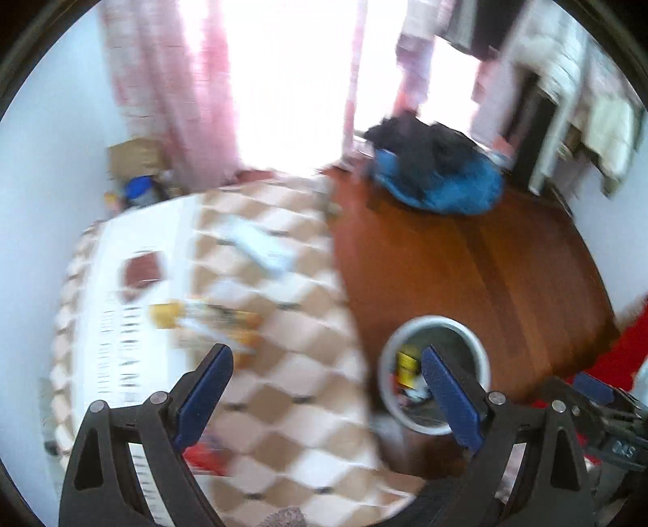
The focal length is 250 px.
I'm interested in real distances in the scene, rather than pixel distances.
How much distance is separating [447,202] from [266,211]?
74.6 centimetres

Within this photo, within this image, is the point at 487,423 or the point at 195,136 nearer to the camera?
the point at 487,423

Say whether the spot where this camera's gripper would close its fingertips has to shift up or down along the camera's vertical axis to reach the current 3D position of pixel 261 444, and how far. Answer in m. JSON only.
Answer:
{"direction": "down", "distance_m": 0.153}

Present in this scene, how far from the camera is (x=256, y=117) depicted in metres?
0.762

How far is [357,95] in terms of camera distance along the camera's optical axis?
0.742 metres

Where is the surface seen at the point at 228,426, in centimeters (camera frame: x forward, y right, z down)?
(23.1, -11.1, 17.3)

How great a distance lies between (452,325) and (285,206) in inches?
16.00

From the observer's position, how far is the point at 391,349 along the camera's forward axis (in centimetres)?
44.0

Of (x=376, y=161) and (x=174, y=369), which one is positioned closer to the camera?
(x=174, y=369)

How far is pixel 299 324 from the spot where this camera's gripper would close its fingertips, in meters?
0.170

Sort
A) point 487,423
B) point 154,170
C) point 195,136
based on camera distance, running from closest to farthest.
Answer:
point 487,423, point 195,136, point 154,170

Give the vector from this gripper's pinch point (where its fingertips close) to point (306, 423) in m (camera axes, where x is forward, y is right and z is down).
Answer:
(0.107, -0.021, 0.127)

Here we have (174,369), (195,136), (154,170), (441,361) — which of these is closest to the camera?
(441,361)

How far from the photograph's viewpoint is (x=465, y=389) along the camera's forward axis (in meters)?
0.071

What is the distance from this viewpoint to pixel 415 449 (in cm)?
54.8

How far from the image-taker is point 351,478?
8.10 inches

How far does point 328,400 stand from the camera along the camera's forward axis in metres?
0.252

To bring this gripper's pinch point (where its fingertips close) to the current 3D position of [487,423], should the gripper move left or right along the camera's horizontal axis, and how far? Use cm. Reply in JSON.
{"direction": "right", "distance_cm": 5.2}

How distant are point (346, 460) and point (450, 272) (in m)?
0.783

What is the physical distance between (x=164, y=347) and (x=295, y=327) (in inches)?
7.16

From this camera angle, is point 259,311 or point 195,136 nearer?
point 259,311

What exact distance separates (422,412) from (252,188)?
0.614 meters

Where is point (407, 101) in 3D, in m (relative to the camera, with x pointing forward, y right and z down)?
(0.762, 0.315, -0.671)

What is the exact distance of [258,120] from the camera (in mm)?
772

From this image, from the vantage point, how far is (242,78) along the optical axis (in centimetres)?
60.5

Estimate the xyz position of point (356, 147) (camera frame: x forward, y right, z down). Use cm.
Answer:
(100.1, 13.5, -56.3)

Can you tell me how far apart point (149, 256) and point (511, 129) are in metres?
1.512
